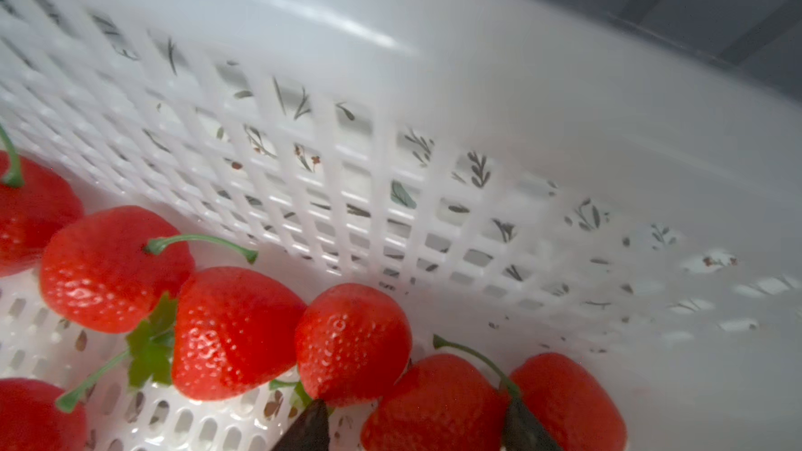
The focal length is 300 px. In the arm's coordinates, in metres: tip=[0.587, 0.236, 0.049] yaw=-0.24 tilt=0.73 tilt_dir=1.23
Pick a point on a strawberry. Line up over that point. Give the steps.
Strawberry: at (432, 429)
Spot straight below the gripper: (421, 416)
Gap right in the picture ≈ 0.003 m
Gap up in the picture ≈ -0.002 m
Picture right, in the arm's axes = (cos(yaw), sin(yaw)) = (cos(-0.24), sin(-0.24)) = (0.971, -0.238)
Picture up, in the arm's axes = (-sin(yaw), cos(yaw)) = (0.238, 0.971)
Move = gap right × picture right + gap up × picture up = 0.003 × (0.971, -0.238) + (-0.002) × (0.238, 0.971) = (0.002, -0.003) m
Goal = tip + move = (0.587, 0.236) + (0.002, -0.003) = (0.589, 0.233) m
Length of the move = √(0.002² + (-0.003)²) = 0.004 m
Lined up before the move (within 0.02 m)? 0.004 < 0.02, so yes
